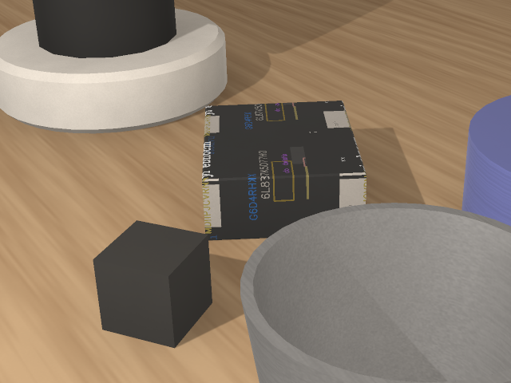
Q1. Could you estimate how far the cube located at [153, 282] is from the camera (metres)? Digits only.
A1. 0.310

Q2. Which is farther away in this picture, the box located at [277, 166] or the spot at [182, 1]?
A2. spot at [182, 1]

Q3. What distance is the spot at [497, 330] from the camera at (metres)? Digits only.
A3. 0.232

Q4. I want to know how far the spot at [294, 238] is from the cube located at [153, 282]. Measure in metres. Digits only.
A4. 0.095

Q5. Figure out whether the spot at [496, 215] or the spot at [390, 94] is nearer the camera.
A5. spot at [496, 215]

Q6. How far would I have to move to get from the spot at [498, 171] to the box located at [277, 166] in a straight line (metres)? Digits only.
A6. 0.094

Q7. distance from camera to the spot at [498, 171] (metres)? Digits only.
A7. 0.336

